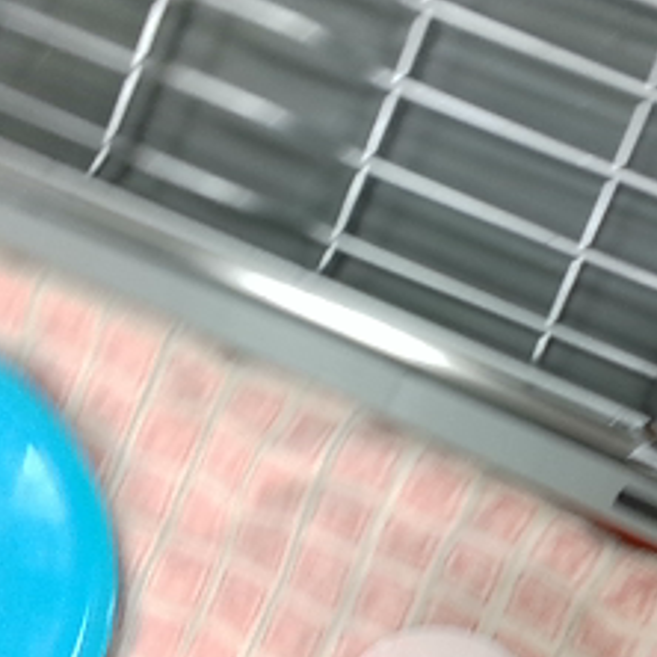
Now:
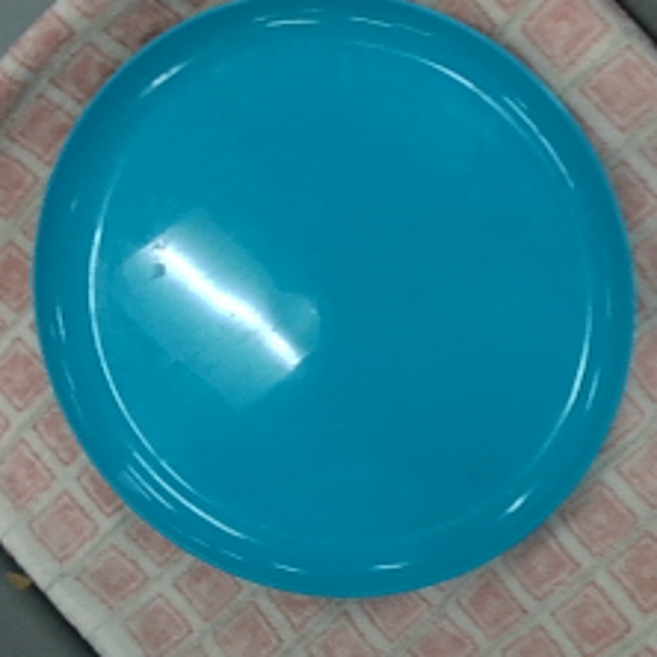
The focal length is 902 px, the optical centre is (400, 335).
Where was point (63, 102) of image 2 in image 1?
out of view
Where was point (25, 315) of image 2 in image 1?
out of view
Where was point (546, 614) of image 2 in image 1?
out of view
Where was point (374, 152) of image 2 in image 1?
out of view
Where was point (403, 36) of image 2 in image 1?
out of view
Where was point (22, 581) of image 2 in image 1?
out of view
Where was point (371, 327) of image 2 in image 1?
out of view
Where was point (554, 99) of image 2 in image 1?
out of view
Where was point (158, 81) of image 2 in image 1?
out of view
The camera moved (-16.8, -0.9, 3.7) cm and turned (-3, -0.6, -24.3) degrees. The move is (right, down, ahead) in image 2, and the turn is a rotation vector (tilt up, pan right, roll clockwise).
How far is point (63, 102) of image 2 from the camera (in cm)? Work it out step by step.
In image 1: out of view, so can't triangulate
Depth ≈ 26.9 cm
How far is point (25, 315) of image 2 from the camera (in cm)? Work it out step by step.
In image 1: out of view, so can't triangulate
Depth ≈ 29.2 cm
